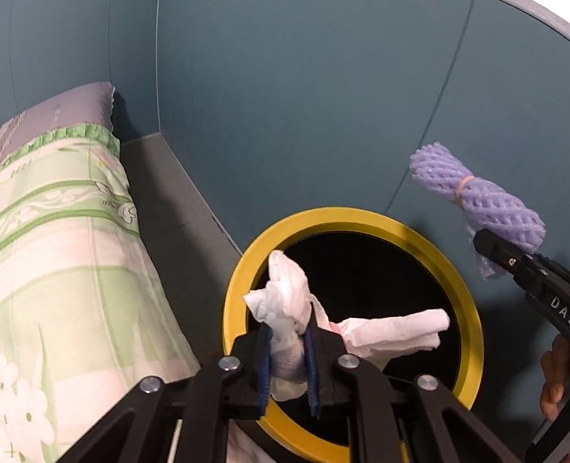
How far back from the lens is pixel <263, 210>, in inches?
Roughly 26.3 inches.
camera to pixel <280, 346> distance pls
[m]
It's 0.097 metres away.
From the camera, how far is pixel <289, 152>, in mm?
About 494 millimetres from the camera.
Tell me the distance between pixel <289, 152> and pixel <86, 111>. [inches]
Somewhere around 28.8 inches.
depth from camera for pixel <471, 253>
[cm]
Around 25.7 centimetres.
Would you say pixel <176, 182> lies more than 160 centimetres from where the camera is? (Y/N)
N
